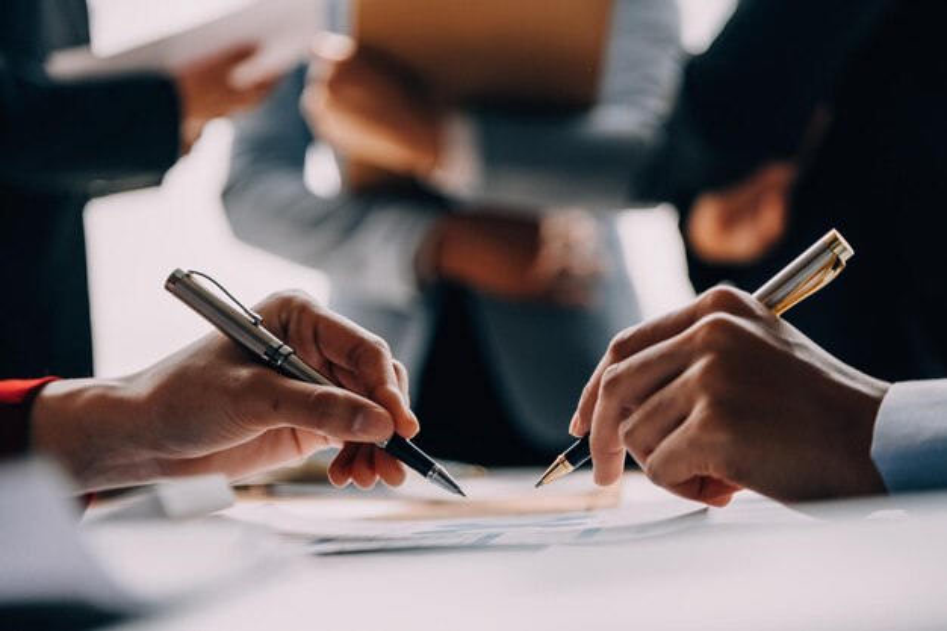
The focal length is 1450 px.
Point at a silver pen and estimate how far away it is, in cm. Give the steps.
Pixel: (286, 360)
Edge pixels: (171, 276), (462, 494)
Span in pixels = sqrt((462 - 171)^2 + (494 - 276)^2) = 364 px
Physical span ≈ 14.2 cm
Distance from the camera = focal length * physical span / span in pixels = 1450 * 14.2 / 364 = 56.6 cm
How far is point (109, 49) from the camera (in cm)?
67.1
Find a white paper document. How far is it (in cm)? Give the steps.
Pixel: (465, 525)
Edge pixels: (229, 516), (705, 512)
Span in pixels = sqrt((705 - 229)^2 + (516 - 512)^2) = 476 px
Physical span ≈ 18.8 cm
Distance from the camera = focal length * physical span / span in pixels = 1450 * 18.8 / 476 = 57.3 cm
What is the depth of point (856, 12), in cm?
84.8
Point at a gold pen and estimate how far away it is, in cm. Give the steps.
Pixel: (772, 297)
Edge pixels: (536, 484), (847, 242)
Span in pixels = sqrt((847 - 536)^2 + (484 - 242)^2) = 394 px
Physical span ≈ 15.3 cm
Distance from the camera = focal length * physical span / span in pixels = 1450 * 15.3 / 394 = 56.3 cm
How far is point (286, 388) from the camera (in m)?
0.559
